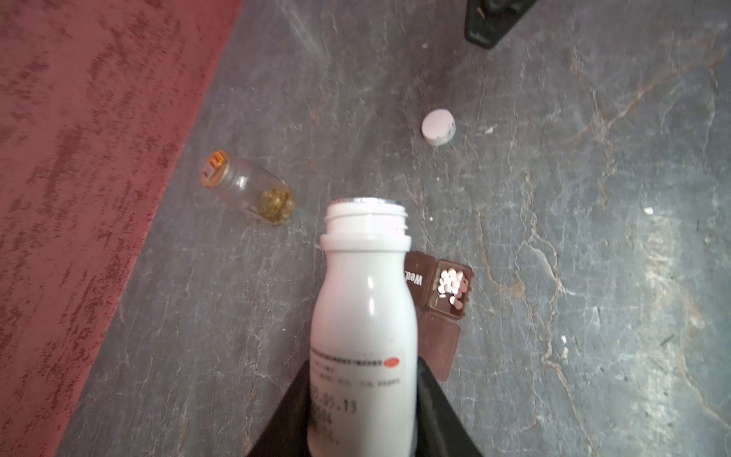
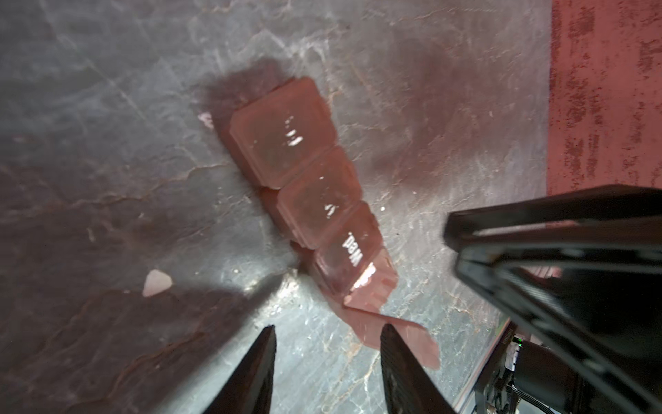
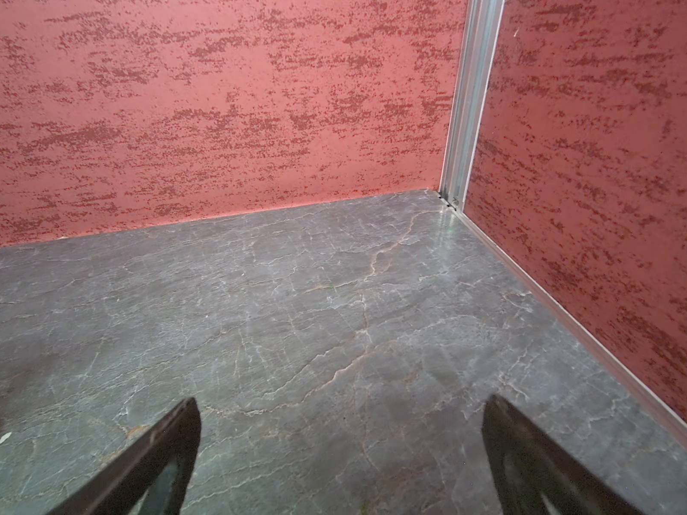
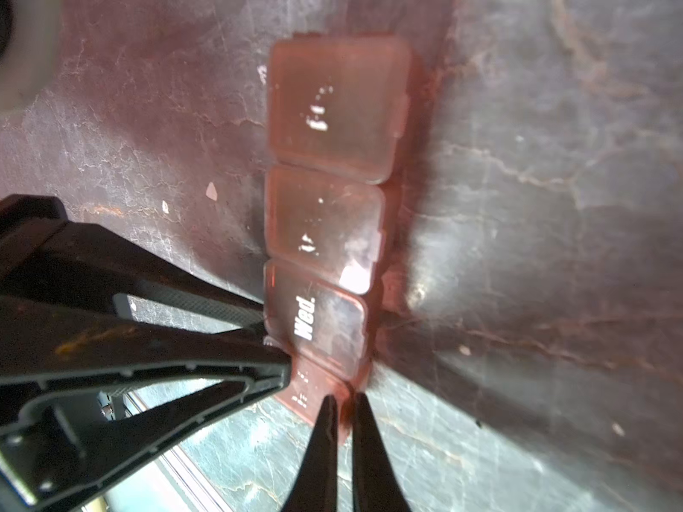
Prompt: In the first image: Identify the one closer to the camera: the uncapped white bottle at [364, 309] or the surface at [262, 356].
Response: the uncapped white bottle at [364, 309]

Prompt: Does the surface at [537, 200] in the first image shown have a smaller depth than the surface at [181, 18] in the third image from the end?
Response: no

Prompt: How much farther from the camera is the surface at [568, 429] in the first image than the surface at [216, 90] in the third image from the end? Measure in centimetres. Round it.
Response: 7 cm

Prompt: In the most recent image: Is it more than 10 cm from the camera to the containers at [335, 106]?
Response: no

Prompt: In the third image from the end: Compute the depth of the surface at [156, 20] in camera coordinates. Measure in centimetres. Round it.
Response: approximately 8 cm

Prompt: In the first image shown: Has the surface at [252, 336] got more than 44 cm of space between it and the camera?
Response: no

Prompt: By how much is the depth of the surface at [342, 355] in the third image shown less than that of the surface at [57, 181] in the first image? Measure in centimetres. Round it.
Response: 12 cm

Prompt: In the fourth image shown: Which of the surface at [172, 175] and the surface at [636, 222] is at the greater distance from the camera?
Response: the surface at [172, 175]

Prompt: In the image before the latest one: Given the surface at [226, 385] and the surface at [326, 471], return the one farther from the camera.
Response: the surface at [226, 385]

